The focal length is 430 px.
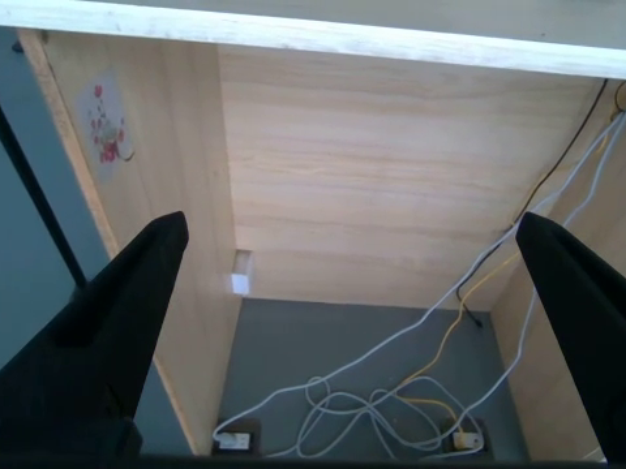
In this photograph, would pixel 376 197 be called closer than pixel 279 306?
Yes

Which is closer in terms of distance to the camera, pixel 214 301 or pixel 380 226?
pixel 214 301

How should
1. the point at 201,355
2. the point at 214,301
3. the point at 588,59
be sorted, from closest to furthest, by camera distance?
the point at 588,59, the point at 201,355, the point at 214,301

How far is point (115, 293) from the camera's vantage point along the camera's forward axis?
0.100 m

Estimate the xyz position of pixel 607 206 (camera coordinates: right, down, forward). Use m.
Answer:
(0.561, -0.053, 0.817)

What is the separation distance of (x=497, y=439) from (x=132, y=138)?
1.051 meters

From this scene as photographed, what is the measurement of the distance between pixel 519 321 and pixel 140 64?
103.4 cm

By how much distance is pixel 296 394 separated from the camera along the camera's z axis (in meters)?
1.078

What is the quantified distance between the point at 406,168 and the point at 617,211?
15.65 inches

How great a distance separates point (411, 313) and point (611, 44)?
3.437 feet

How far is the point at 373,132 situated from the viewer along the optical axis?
862 mm

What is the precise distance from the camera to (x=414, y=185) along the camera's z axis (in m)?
0.954

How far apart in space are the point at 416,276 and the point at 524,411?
1.364ft

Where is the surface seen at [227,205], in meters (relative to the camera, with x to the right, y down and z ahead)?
(-0.177, -0.061, 0.936)

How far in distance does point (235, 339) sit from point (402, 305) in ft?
1.569

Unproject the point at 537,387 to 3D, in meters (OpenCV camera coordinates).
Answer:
(0.528, 0.359, 1.001)

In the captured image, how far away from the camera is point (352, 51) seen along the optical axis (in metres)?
0.264

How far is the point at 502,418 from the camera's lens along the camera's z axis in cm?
106.9

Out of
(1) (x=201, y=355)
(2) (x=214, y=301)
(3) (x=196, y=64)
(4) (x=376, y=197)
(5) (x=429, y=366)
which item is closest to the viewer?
(3) (x=196, y=64)

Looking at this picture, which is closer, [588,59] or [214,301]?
[588,59]

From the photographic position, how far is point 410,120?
84.1 centimetres

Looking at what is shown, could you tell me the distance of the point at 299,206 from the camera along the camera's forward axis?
1.002 meters

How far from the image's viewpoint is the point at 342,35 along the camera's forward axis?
0.254 metres
